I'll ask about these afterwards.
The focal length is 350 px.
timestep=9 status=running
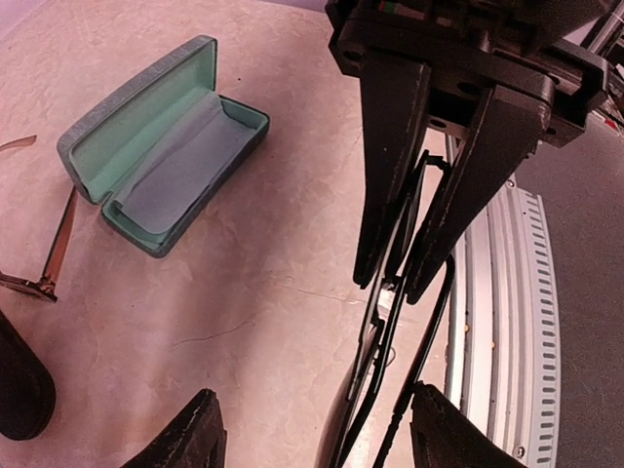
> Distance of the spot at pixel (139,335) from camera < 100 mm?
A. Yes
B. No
B.
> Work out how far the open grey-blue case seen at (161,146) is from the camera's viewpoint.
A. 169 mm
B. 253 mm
B.
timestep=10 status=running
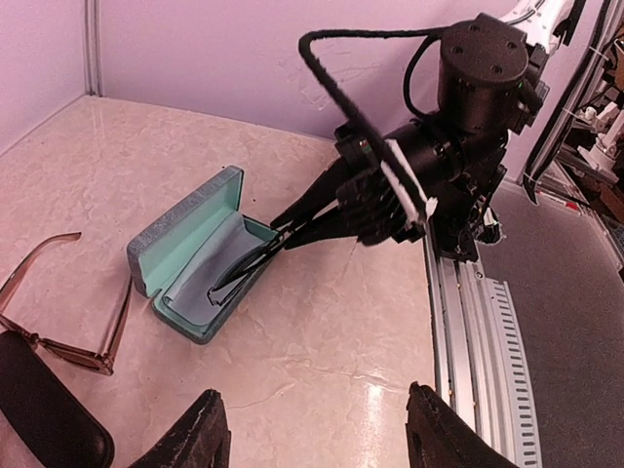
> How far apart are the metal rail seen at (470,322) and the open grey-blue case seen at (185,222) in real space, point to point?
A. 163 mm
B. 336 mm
B.
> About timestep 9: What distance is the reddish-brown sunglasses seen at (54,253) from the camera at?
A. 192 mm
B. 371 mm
A.
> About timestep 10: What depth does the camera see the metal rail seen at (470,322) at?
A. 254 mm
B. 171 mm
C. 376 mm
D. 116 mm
C.
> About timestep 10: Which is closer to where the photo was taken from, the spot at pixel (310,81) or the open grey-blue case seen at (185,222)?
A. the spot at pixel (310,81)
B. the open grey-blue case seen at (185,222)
B.
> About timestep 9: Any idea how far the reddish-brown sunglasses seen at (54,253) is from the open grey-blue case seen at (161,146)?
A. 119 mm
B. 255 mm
A.
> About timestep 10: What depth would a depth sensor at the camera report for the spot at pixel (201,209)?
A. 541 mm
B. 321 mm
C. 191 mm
B.
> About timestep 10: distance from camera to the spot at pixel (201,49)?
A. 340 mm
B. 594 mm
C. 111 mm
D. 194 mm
B.
